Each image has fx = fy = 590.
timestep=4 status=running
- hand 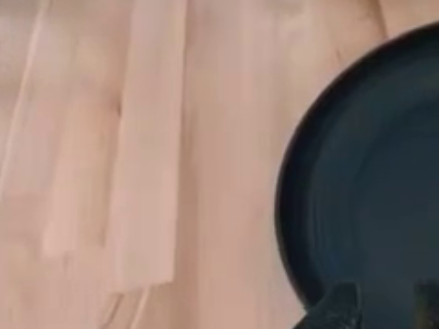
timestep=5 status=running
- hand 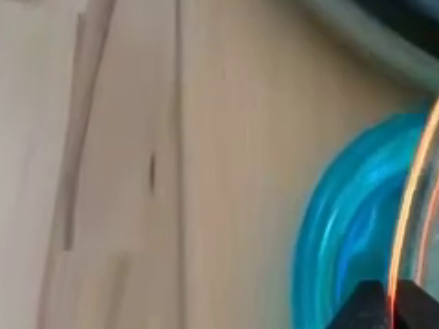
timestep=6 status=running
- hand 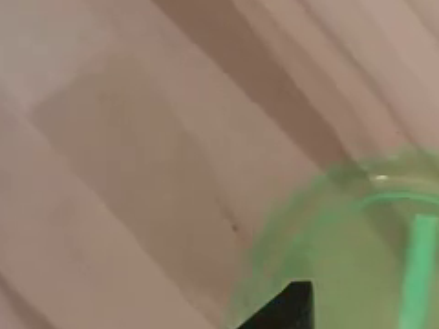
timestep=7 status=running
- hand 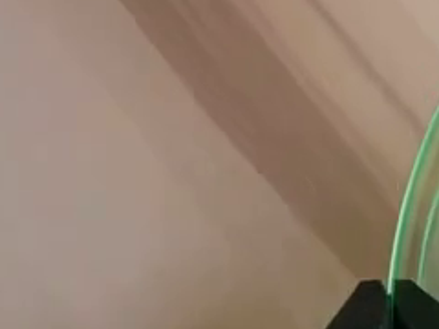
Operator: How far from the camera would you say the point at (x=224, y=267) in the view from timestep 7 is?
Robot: Close to 171 millimetres.
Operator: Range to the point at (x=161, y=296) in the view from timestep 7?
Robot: Roughly 170 millimetres from the viewpoint.
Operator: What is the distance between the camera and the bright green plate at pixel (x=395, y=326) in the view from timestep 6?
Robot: About 251 millimetres from the camera.
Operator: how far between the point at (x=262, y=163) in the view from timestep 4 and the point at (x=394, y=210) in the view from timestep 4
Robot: It's about 90 millimetres.
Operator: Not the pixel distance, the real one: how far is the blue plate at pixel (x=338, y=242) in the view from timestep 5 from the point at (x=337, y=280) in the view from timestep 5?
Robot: About 11 millimetres.
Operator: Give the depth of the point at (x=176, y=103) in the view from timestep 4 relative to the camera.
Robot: That's 403 millimetres.
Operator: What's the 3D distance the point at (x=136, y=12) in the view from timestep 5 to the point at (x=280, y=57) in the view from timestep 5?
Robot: Approximately 210 millimetres.
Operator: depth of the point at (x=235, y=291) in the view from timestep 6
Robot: 249 millimetres or so.
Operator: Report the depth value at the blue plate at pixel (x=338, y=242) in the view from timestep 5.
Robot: Depth: 169 millimetres.
